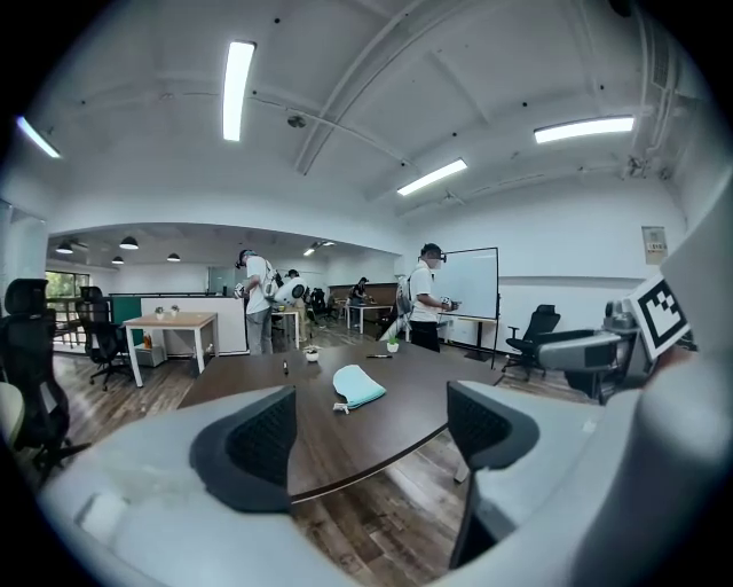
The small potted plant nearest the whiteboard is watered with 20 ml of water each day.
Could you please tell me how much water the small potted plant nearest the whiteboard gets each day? 20 ml
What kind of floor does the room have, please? The room has a brown wood-look floor.
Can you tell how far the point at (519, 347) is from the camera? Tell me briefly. Depth: 6.4 feet.
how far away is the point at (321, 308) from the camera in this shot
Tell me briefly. Around 18.3 feet.
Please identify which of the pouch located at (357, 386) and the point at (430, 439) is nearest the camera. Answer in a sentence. The point at (430, 439) sits closer.
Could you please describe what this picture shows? A wide-angle view from a gripper shows an office with a soft bag on a dark table, several people in the background, office chairs and a whiteboard.
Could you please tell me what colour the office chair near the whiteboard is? The office chair near the whiteboard is black.
